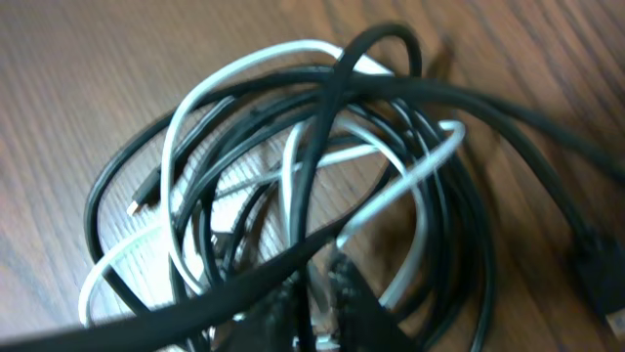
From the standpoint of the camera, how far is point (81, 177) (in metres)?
0.167

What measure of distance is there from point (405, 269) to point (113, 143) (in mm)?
155

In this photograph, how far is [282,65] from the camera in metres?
0.143

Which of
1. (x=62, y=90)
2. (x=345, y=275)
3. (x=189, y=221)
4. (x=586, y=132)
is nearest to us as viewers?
(x=345, y=275)

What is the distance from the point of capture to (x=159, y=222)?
15.6 centimetres

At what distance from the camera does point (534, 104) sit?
12.2cm

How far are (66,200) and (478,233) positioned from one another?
0.202 metres

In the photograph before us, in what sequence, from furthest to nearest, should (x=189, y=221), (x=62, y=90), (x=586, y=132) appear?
(x=62, y=90), (x=189, y=221), (x=586, y=132)

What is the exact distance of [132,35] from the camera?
160 millimetres

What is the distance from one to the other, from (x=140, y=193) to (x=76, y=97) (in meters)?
0.065

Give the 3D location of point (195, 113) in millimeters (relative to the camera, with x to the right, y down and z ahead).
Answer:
(-55, -29, 152)

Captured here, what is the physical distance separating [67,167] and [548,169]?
0.226m

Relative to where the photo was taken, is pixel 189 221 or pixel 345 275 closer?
pixel 345 275

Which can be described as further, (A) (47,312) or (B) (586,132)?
(A) (47,312)

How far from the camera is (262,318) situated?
62mm

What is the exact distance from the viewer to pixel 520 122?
0.400 ft

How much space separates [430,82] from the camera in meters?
0.118

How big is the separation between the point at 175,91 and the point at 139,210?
0.063 m

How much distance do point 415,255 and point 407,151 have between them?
0.141ft

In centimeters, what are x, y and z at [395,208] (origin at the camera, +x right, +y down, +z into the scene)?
(3.6, 1.4, 13.3)

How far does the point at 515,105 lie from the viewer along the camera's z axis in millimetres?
122

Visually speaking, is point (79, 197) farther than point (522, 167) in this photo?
Yes

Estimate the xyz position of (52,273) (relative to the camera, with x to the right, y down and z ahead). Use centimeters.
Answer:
(-14.1, 5.4, 17.1)
